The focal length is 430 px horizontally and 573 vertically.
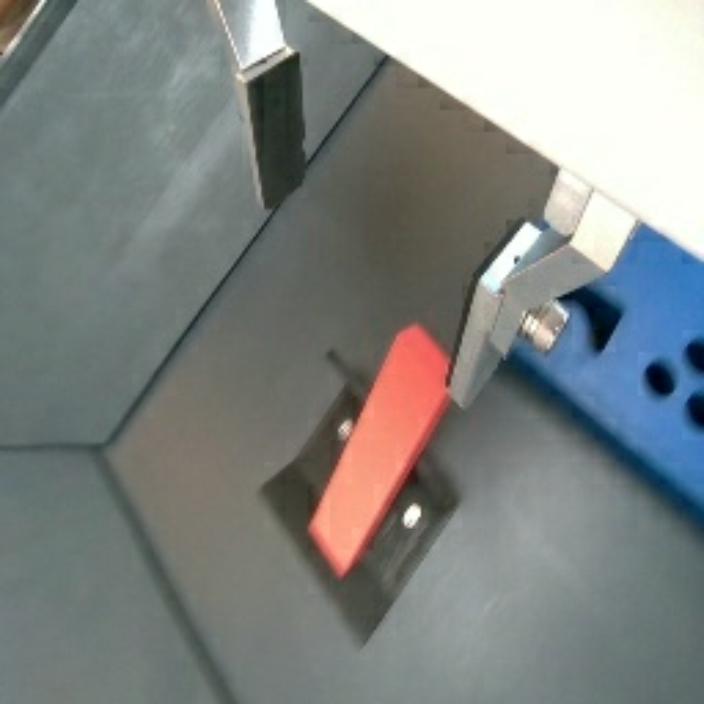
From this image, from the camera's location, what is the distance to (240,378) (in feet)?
1.355

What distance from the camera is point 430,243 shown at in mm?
387

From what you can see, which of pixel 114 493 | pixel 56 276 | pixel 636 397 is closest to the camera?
pixel 636 397

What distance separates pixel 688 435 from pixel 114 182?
46.8cm

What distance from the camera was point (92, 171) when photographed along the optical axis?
38.0 cm

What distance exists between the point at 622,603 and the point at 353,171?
0.348 metres

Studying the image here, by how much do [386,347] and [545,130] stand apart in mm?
306

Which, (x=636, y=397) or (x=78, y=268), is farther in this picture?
(x=78, y=268)

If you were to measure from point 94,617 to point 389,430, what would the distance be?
0.933 feet

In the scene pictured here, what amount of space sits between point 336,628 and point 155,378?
25.6cm

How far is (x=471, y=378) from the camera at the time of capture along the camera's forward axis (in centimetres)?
13.6

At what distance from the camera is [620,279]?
293mm

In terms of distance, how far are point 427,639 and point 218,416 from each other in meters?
0.235

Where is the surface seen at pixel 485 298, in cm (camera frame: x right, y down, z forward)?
(3.9, -1.1, 11.7)

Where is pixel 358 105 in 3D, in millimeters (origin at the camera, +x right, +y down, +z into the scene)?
(15, -187, 433)

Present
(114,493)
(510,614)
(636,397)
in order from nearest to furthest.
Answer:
1. (636,397)
2. (510,614)
3. (114,493)

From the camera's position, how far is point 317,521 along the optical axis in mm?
334

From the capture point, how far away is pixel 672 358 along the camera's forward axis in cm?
27.6

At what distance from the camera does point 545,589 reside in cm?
31.5

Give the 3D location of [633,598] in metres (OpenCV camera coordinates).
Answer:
(0.205, 0.131, 0.300)

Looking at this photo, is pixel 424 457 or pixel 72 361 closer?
pixel 424 457

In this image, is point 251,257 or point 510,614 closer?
point 510,614

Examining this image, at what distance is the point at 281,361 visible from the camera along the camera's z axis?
0.405 m
